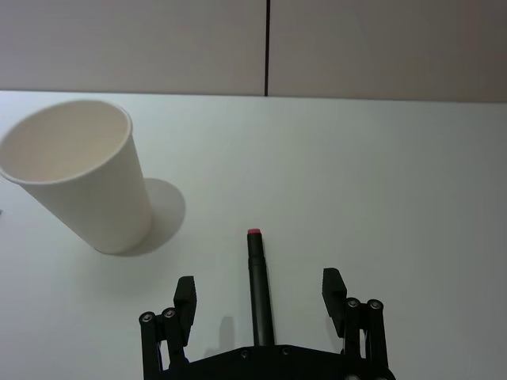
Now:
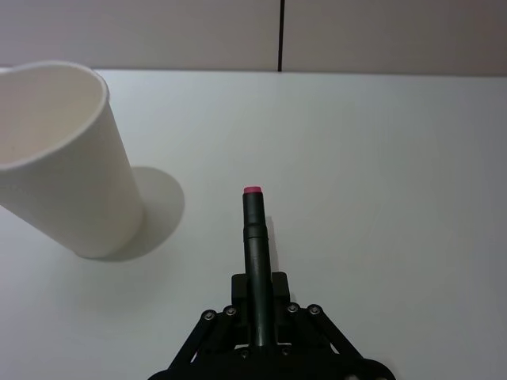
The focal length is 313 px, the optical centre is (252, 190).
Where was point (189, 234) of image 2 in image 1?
[190, 234]
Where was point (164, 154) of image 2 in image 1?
[168, 168]
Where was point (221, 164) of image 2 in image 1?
[216, 176]
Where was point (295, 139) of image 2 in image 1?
[279, 155]
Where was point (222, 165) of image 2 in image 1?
[217, 177]
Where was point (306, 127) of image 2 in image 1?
[287, 145]
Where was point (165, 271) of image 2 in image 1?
[171, 264]
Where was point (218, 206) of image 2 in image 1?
[214, 210]
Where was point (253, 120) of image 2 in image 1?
[243, 139]
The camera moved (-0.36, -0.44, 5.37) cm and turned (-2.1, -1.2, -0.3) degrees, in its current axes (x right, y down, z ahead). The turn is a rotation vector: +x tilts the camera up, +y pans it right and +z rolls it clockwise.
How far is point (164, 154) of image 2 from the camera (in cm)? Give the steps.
Same point in image 1: (168, 168)
Lens distortion: small
Without the rotation = (168, 168) rotated by (2.1, 1.2, 0.3) degrees = (175, 156)
Parallax in x = 175 − 164 = 11 px
Pixels from centre = 175 − 252 = -77 px
Depth = (focal length × move right − pixels from centre × move ahead) / parallax = (313 × (-0.36) − (-77) × 5.37) / 11 = (-112.68 − (-413.49)) / 11 = 300.81 / 11 = 27.3 cm
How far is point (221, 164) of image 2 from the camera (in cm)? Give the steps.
Same point in image 1: (216, 176)
Lens distortion: small
Without the rotation = (216, 176) rotated by (2.1, 1.2, 0.3) degrees = (223, 164)
Parallax in x = 223 − 221 = 2 px, too small to triangulate
Depth by eye ≈ 27.3 cm
